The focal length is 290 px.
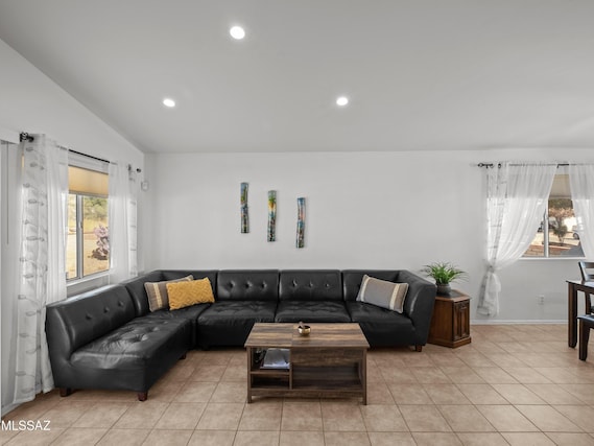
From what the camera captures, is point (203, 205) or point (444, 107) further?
point (203, 205)

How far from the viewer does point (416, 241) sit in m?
4.24

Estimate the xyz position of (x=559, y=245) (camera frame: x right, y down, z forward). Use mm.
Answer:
(3815, 335, 4255)

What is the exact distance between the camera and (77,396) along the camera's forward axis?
7.79 ft

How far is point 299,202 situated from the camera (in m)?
4.22

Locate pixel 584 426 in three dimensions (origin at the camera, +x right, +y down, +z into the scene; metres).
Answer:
(2.01, 1.43, 2.05)

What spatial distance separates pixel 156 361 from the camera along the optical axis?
7.84ft

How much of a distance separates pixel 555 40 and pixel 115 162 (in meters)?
4.35

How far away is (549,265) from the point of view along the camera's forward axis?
165 inches

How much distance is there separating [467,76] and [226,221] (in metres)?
3.34

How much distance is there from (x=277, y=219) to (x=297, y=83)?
201 cm

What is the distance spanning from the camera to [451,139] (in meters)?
3.88

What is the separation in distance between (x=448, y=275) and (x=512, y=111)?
2.00 metres

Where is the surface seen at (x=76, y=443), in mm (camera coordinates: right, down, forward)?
(-1442, 1440, 1866)

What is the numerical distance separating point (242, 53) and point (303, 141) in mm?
1671

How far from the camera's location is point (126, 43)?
224cm

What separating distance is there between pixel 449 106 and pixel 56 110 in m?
3.93

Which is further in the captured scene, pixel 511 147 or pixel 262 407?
pixel 511 147

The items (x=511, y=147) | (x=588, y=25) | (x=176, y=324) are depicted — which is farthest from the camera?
(x=511, y=147)

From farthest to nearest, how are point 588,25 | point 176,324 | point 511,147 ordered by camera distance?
point 511,147 → point 176,324 → point 588,25

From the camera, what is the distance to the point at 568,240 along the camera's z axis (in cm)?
425

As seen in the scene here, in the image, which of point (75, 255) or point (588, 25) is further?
point (75, 255)

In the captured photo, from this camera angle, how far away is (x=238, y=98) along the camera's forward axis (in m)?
3.00
